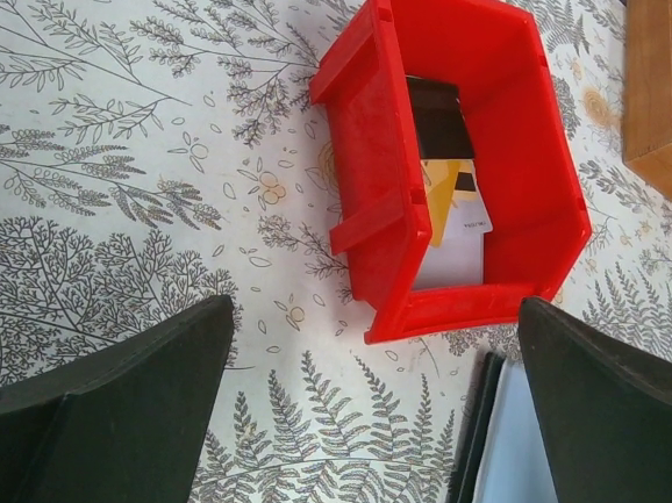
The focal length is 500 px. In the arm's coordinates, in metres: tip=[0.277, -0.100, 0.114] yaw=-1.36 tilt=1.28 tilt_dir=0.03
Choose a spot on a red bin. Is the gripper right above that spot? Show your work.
Red bin: at (430, 30)
Going straight down, the gripper lands at: (260, 351)
Offset right in the picture ≈ 0.064 m
Offset up in the picture ≈ 0.178 m
Picture right, in the arm's axes = (cos(yaw), sin(yaw)) = (cos(-1.36), sin(-1.36)) = (0.209, -0.978)
Picture up, in the arm's axes = (-sin(yaw), cos(yaw)) = (0.978, 0.209)
Move = offset right · picture right + offset up · picture up = 0.064 · (0.209, -0.978) + 0.178 · (0.978, 0.209) = (0.187, -0.025) m
New position = tip + move = (0.277, -0.100) + (0.187, -0.025) = (0.464, -0.125) m
Length of the move = √(0.187² + (-0.025)²) = 0.189 m
Lined up (within 0.02 m)? 0.189 ≥ 0.02, so no
